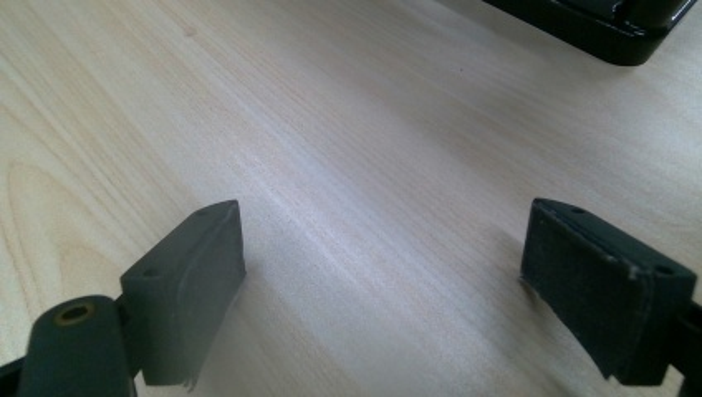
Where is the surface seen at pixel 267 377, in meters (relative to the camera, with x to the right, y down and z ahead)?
(-0.021, 0.045, 0.090)

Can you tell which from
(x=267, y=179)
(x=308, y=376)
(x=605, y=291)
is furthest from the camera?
(x=267, y=179)

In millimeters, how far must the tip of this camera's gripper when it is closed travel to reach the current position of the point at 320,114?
46

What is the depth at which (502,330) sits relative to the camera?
94 millimetres

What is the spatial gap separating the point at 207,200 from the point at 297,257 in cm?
3.5

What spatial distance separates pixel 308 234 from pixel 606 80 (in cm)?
12.7

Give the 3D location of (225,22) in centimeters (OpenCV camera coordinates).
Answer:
(-5.5, -7.8, 15.8)

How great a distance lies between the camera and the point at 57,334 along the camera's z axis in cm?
5.3

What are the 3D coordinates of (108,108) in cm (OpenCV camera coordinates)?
(-9.1, -3.4, 13.4)

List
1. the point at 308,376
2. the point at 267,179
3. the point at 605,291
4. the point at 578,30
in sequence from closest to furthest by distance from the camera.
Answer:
the point at 605,291 → the point at 308,376 → the point at 267,179 → the point at 578,30

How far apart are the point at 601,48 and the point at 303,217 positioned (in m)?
0.133

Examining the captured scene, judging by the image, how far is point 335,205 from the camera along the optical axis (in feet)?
0.371

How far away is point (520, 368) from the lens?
9.0 centimetres

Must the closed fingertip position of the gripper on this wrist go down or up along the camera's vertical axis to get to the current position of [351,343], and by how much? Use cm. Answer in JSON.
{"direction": "down", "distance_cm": 3.1}

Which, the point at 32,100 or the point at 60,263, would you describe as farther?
the point at 32,100

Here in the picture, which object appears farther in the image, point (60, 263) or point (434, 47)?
point (434, 47)

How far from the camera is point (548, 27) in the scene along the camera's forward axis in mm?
149

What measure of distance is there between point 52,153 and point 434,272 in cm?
13.5

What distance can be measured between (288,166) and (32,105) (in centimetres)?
10.4

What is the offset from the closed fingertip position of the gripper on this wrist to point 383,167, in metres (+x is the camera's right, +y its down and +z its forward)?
(0.002, -0.017, 0.007)

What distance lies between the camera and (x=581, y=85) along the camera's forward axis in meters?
0.136

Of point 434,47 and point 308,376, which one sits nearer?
point 308,376

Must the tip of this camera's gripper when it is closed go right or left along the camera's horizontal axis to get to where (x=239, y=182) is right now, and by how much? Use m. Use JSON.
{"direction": "left", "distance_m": 0.045}

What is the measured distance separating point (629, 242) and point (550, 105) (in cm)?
8.1

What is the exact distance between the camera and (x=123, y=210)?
0.371 ft

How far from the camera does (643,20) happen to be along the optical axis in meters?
0.130

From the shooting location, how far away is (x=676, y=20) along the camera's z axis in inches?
5.33
